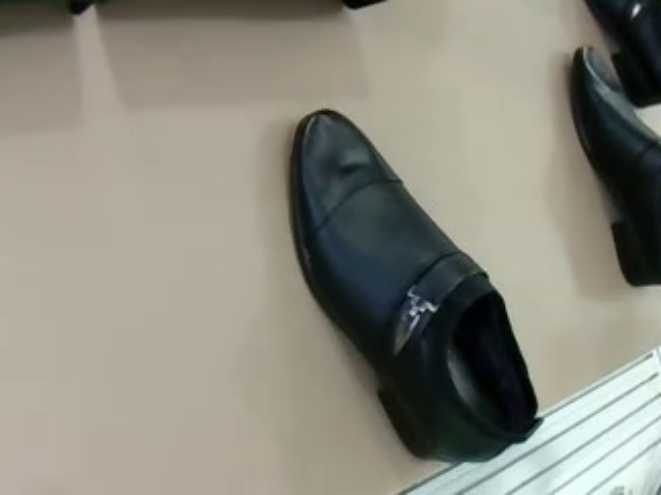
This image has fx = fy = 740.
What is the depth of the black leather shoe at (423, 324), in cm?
51.8
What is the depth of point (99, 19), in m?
0.44
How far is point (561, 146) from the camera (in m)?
0.73
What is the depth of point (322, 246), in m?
0.50
